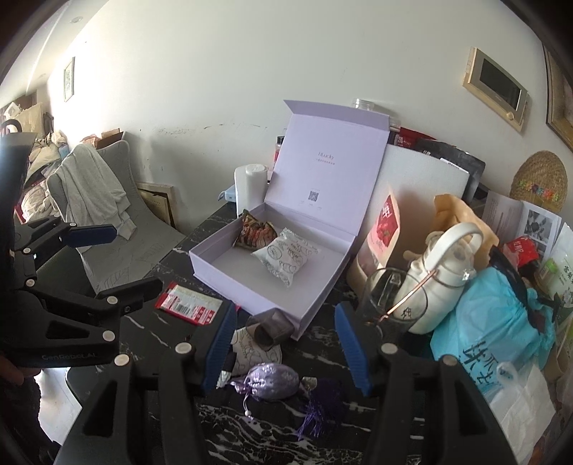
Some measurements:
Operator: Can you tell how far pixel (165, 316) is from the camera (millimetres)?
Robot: 316
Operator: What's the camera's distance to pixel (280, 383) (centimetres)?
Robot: 20.9
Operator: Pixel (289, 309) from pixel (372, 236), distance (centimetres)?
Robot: 17.8
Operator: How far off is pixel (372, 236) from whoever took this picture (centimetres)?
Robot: 33.2
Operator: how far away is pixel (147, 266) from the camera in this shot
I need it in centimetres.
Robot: 76.6
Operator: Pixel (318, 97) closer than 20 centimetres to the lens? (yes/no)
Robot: No
